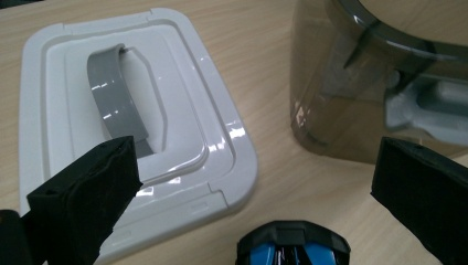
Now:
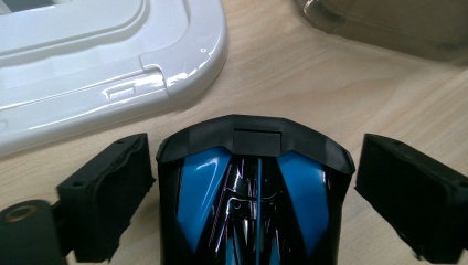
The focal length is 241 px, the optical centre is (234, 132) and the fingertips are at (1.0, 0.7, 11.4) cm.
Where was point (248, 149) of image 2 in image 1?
[286, 241]
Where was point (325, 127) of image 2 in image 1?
[327, 219]
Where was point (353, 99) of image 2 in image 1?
[343, 197]
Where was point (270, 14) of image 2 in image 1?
[281, 145]
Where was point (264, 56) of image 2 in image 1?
[281, 173]
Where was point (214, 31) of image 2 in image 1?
[251, 163]
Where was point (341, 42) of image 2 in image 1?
[329, 158]
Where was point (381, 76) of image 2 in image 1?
[358, 179]
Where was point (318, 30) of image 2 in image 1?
[313, 153]
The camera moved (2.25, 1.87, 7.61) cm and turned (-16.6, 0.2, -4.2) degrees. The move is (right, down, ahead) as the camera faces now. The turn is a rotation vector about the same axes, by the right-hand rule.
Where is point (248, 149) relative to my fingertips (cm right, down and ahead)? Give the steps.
In image 1: (286, 241)
Lens distortion: small
Without the rotation = (286, 241) rotated by (16.6, -0.2, 4.2) degrees = (276, 168)
Parallax in x = 276 - 248 = 28 px
Pixels from centre = 276 - 234 = 42 px
Depth = (focal length * move right - pixels from centre * move ahead) / parallax = (241 * 2.25 - 42 * 7.61) / 28 = (542.25 - 319.62) / 28 = 222.63 / 28 = 8.0 cm
Right of the camera = (x - centre x) * depth / focal length = (248 - 234) * 8.0 / 241 = 0.5 cm
Down from the camera = (y - centre y) * depth / focal length = (149 - 132) * 8.0 / 241 = 0.6 cm
Offset = (right, down, depth) - fingertips = (0.5, 0.6, 8.0) - (1.0, 0.7, 11.4) = (-0.5, -0.1, -3.4) cm
Is that point where the fingertips would close? maybe
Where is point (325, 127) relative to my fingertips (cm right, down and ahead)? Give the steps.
In image 1: (327, 219)
Lens distortion: small
Without the rotation = (327, 219) rotated by (16.6, -0.2, 4.2) degrees = (317, 152)
Parallax in y = 152 - 127 = 25 px
Pixels from centre = 152 - 132 = 20 px
Depth = (focal length * move down - pixels from centre * move ahead) / parallax = (241 * 1.87 - 20 * 7.61) / 25 = (450.67 - 152.2) / 25 = 298.47 / 25 = 11.9 cm
Right of the camera = (x - centre x) * depth / focal length = (325 - 234) * 11.9 / 241 = 4.5 cm
Down from the camera = (y - centre y) * depth / focal length = (127 - 132) * 11.9 / 241 = -0.2 cm
Offset = (right, down, depth) - fingertips = (4.5, -0.2, 11.9) - (1.0, 0.7, 11.4) = (3.5, -0.9, 0.5) cm
Is that point where the fingertips would close? maybe
